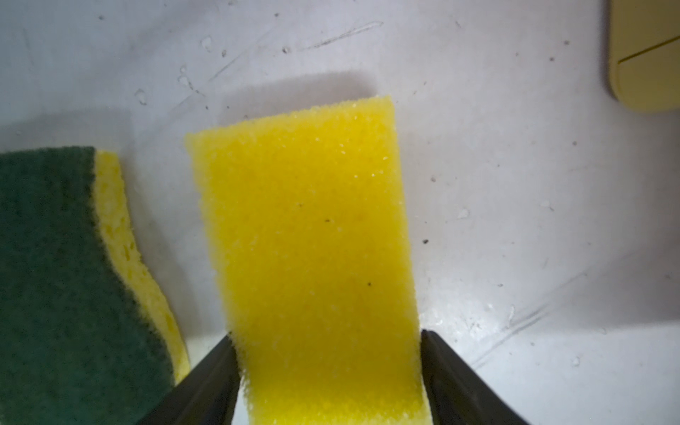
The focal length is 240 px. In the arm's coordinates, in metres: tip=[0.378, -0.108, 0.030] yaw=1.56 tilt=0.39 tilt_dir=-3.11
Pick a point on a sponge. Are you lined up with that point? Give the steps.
Sponge: pixel (298, 177)
Where the gripper would land: (334, 343)
Gap right in the picture: about -0.012 m
Gap up in the picture: about 0.062 m
Picture right, in the arm's axes = (cos(yaw), sin(yaw)) = (cos(1.56), sin(1.56)) = (0.011, 1.000)
Picture up, in the arm's axes = (-sin(yaw), cos(yaw)) = (-1.000, 0.011)
Move = gap right * picture right + gap up * picture up = -0.012 * (0.011, 1.000) + 0.062 * (-1.000, 0.011) = (-0.062, -0.011) m
New position = tip + move = (0.378, -0.108) + (-0.062, -0.011) = (0.316, -0.119) m
Distance to move = sqrt((-0.062)^2 + (-0.011)^2) = 0.063 m
Lined up (within 0.02 m)? 0.063 >= 0.02, so no
